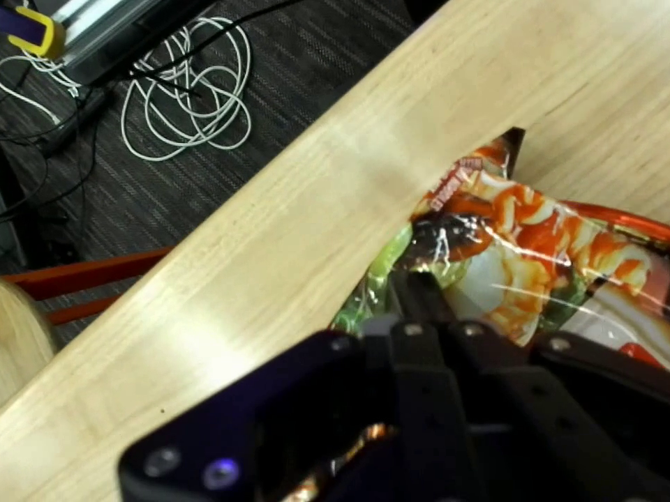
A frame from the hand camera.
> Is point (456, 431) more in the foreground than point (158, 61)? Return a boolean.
True
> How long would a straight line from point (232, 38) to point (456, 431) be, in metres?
About 1.34 m
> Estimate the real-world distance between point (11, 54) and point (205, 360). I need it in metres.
About 1.65 m
